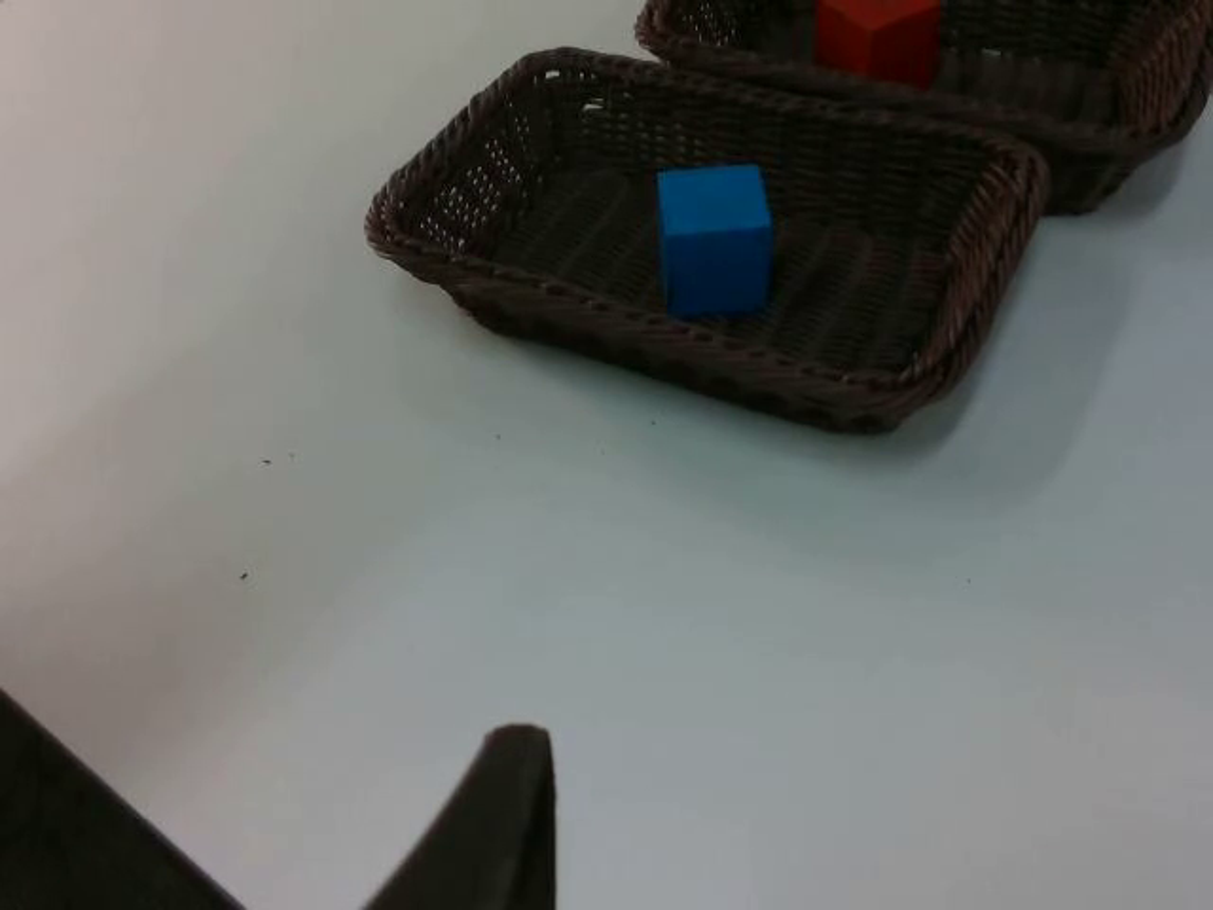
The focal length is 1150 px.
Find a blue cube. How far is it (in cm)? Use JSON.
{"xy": [715, 236], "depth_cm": 52.7}
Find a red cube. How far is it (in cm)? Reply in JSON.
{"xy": [876, 35], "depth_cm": 61.9}
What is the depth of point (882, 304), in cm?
55.8
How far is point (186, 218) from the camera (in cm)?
67.2
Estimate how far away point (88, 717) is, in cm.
45.5
